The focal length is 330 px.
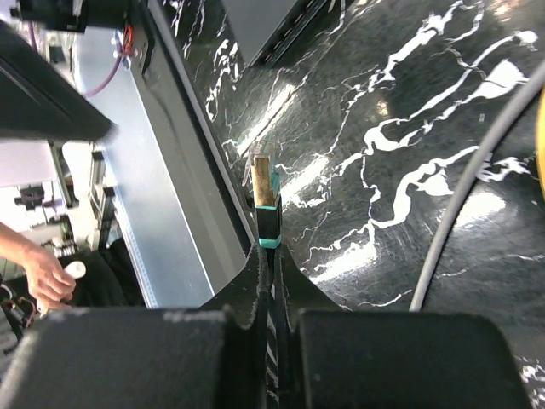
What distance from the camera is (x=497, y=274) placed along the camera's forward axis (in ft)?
0.594

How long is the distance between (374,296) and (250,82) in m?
0.221

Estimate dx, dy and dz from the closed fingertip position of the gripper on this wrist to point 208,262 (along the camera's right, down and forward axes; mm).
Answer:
(-94, 57, 322)

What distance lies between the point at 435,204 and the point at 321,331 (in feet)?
0.628

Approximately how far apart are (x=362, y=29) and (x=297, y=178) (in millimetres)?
126

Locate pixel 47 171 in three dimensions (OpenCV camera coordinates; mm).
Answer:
(-1450, -231, 2093)

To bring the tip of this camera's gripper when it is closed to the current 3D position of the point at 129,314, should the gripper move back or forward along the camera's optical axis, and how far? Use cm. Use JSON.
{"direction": "back", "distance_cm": 11.5}

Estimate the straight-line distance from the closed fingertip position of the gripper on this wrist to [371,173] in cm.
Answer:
11.6

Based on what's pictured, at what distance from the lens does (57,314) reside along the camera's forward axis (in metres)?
0.035

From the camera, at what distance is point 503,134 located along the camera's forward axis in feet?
0.523

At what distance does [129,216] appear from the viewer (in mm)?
777

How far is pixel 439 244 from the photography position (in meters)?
0.199

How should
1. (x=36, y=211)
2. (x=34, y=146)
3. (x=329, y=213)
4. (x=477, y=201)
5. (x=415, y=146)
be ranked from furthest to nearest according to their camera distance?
(x=36, y=211) → (x=34, y=146) → (x=329, y=213) → (x=415, y=146) → (x=477, y=201)

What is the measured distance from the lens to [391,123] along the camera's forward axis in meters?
0.212

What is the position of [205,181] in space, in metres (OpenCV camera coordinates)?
(-0.090, -0.034, 0.430)

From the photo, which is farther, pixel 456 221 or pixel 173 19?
pixel 173 19

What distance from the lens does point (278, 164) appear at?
1.015 ft

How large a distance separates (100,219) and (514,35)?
39.51 inches

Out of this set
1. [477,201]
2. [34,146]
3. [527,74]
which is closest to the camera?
[527,74]

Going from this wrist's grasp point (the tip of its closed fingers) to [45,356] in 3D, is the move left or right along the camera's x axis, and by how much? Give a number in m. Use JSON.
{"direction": "left", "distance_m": 0.020}

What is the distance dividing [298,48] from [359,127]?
0.086 m

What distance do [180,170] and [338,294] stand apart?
0.995 feet

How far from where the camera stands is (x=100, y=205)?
0.921m

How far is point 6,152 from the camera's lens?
200.2 cm

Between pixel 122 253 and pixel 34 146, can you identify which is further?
pixel 34 146

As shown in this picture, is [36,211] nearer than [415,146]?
No

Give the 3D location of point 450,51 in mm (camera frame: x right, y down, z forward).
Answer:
(94, -84, 176)
